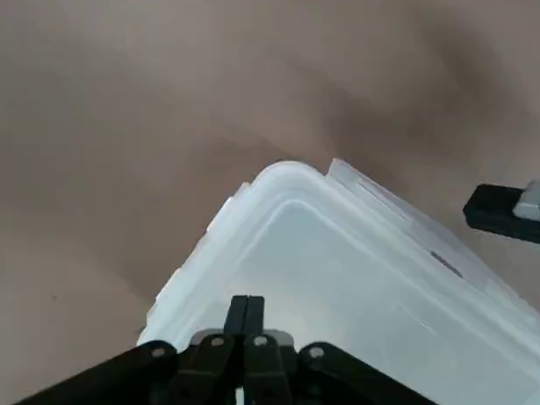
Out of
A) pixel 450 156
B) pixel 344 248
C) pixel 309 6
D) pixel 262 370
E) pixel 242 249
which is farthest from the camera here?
pixel 450 156

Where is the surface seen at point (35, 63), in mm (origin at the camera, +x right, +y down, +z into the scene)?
(-185, -110, 266)

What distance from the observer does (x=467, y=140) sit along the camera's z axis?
27.9cm

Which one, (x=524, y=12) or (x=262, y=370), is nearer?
(x=262, y=370)

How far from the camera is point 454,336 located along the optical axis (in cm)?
24.3

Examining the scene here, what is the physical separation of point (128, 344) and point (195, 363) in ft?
0.842

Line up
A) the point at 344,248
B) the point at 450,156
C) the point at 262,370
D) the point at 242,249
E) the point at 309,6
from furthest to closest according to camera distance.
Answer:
the point at 450,156, the point at 309,6, the point at 344,248, the point at 242,249, the point at 262,370

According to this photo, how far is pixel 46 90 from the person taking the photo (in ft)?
0.884

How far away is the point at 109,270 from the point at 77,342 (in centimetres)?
8.0

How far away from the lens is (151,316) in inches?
7.62

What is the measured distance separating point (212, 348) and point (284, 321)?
16.3 cm

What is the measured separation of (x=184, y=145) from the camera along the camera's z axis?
27.8 cm

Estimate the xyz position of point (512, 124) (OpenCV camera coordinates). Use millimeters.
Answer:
(198, -64, 277)

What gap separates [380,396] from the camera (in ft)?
0.271

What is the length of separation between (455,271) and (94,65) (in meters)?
0.291

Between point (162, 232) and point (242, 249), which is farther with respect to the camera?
point (162, 232)

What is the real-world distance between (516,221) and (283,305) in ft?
0.516

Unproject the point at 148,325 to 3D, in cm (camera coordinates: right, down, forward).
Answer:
(-6.9, 7.0, 19.3)

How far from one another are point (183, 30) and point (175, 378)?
0.836 ft

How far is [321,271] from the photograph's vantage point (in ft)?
0.794

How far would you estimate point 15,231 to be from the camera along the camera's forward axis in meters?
0.291

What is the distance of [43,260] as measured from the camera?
296 mm

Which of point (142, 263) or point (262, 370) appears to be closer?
point (262, 370)
